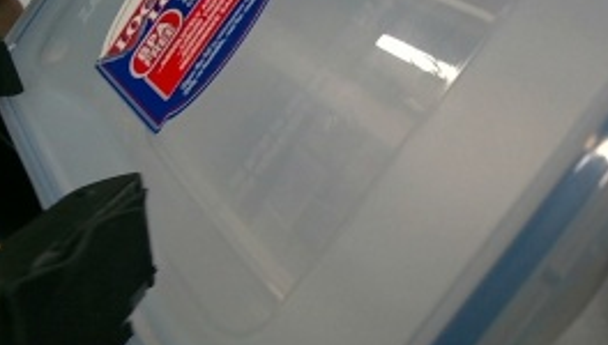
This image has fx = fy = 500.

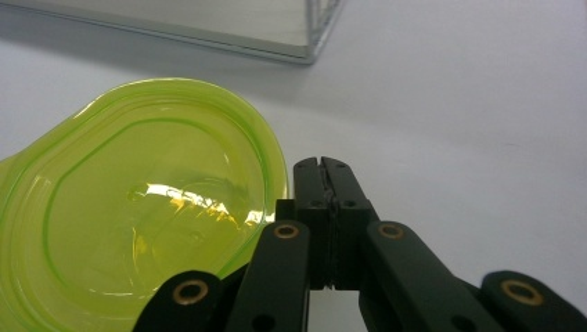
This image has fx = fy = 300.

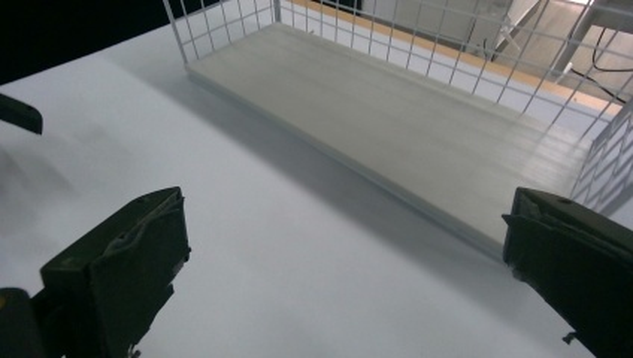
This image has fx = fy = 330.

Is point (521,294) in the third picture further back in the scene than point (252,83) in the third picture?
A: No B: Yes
A
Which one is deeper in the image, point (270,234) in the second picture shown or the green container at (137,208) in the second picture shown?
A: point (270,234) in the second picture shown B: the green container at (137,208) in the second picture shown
B
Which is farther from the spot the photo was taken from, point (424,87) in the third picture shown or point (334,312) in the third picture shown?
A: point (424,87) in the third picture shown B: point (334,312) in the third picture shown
A
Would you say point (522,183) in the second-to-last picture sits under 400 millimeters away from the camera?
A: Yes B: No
A
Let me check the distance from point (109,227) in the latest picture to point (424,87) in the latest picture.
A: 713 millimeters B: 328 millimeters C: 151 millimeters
B
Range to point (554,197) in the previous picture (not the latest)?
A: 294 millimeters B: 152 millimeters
B
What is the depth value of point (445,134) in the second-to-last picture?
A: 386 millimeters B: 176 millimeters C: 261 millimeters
B
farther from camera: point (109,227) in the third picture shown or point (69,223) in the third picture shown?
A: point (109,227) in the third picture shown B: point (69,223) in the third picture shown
B
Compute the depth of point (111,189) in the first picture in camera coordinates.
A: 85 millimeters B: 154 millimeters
A
